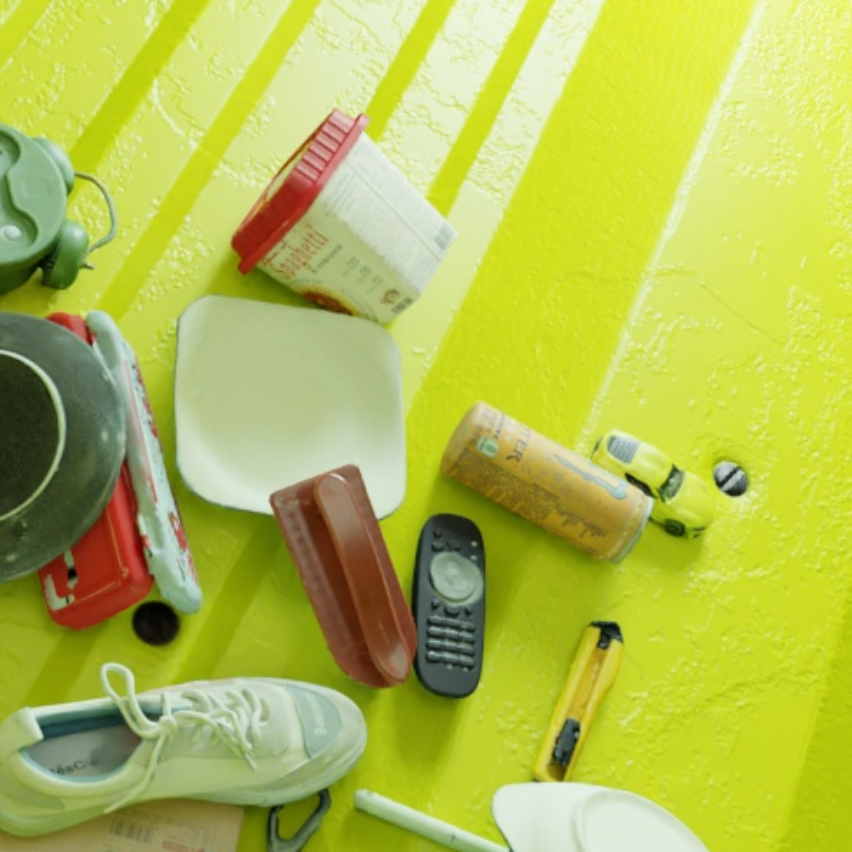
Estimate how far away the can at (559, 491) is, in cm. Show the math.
Edges: (451, 434), (640, 536)
True span across the line of sight: about 15.2 cm
Span in pixels = sqrt((640 - 451)^2 + (536 - 434)^2) = 215 px
Focal length: about 1600 px
Distance = focal length * true span / span in pixels = 1600 * 15.2 / 215 = 113.1 cm
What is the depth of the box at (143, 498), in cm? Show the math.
Edges: (53, 312), (133, 607)
True span across the line of sight: about 19.8 cm
Span in pixels = sqrt((133 - 53)^2 + (607 - 312)^2) = 306 px
Distance = focal length * true span / span in pixels = 1600 * 19.8 / 306 = 103.5 cm
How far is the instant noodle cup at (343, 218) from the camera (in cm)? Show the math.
Edges: (365, 116), (257, 272)
True span across the line of sight: about 13.4 cm
Span in pixels = sqrt((365 - 257)^2 + (272 - 116)^2) = 190 px
Distance = focal length * true span / span in pixels = 1600 * 13.4 / 190 = 112.8 cm
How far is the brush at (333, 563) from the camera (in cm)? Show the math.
Edges: (309, 477), (393, 686)
True span across the line of sight: about 14.4 cm
Span in pixels = sqrt((393 - 309)^2 + (686 - 477)^2) = 225 px
Distance = focal length * true span / span in pixels = 1600 * 14.4 / 225 = 102.4 cm
